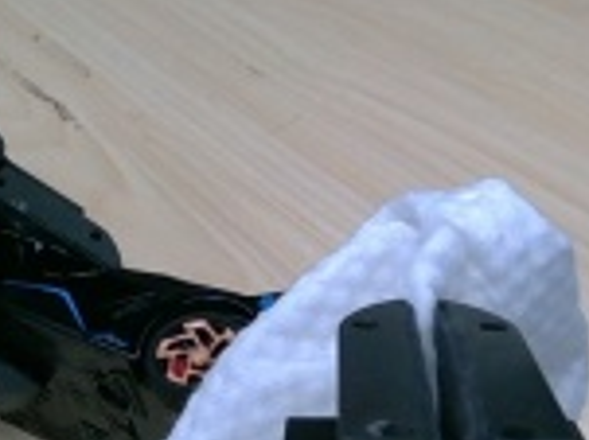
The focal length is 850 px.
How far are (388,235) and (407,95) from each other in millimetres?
246

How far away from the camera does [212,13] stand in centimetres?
44.4

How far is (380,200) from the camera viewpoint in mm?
311

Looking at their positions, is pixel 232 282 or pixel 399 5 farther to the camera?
pixel 399 5

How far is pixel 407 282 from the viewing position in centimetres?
12.4

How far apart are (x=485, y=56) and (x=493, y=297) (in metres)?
0.277

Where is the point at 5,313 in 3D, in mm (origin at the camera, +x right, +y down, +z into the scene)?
(-66, 22, 195)

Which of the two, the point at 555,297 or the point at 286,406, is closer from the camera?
the point at 286,406

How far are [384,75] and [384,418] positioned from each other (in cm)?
31.9

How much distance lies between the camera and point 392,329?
0.315 ft

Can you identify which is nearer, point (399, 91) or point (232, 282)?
point (232, 282)

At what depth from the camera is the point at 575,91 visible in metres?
0.358

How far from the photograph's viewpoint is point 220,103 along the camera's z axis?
0.374 meters

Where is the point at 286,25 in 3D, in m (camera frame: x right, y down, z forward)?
(-0.003, -0.094, 0.428)

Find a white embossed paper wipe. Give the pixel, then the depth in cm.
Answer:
(485, 255), 13.1 cm

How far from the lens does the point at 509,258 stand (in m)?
0.133

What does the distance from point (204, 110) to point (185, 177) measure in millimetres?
48

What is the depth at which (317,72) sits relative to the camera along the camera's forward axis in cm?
38.9
